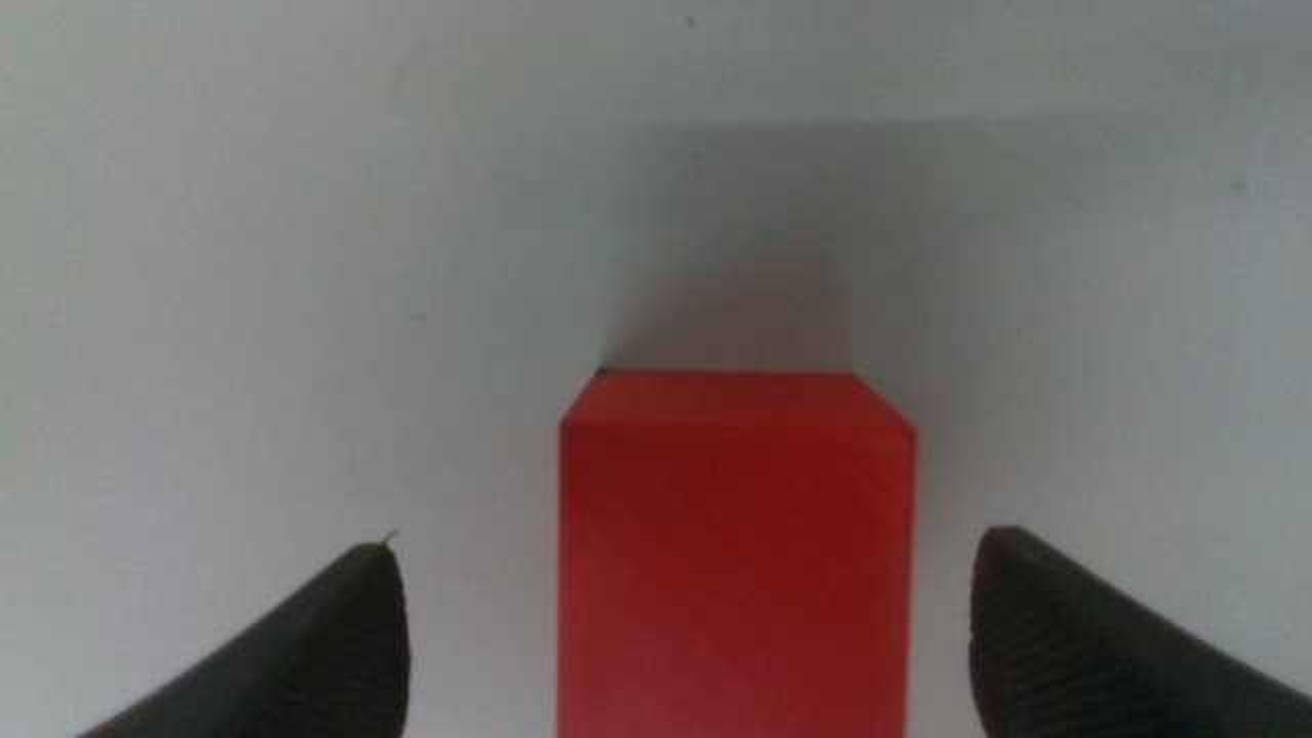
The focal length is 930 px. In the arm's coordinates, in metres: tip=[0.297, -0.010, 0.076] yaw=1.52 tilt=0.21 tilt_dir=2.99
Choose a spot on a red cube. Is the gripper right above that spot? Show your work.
Red cube: at (732, 554)
Spot straight below the gripper: (681, 570)
Offset right in the picture: about 0.008 m
Offset up in the picture: about 0.002 m
Picture right, in the arm's axes = (cos(yaw), sin(yaw)) = (cos(1.52), sin(1.52)) = (0.051, 0.999)
Picture up, in the arm's axes = (-sin(yaw), cos(yaw)) = (-0.999, 0.051)
Move = offset right * picture right + offset up * picture up = 0.008 * (0.051, 0.999) + 0.002 * (-0.999, 0.051) = (-0.002, 0.008) m
New position = tip + move = (0.297, -0.010) + (-0.002, 0.008) = (0.295, -0.002) m
Length of the move = sqrt((-0.002)^2 + 0.008^2) = 0.008 m
Lined up (within 0.02 m)? 0.008 < 0.02, so yes
